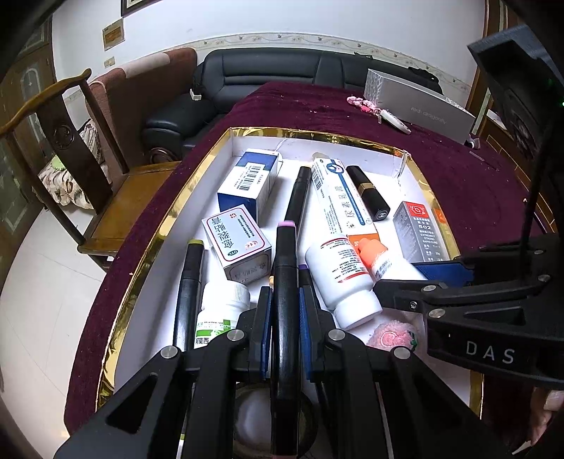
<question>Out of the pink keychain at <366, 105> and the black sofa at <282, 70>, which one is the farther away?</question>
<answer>black sofa</answer>
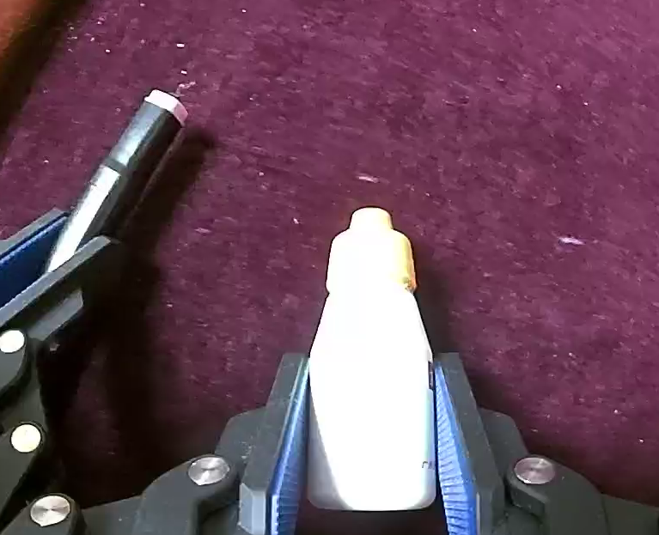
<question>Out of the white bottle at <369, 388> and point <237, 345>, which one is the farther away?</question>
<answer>point <237, 345></answer>
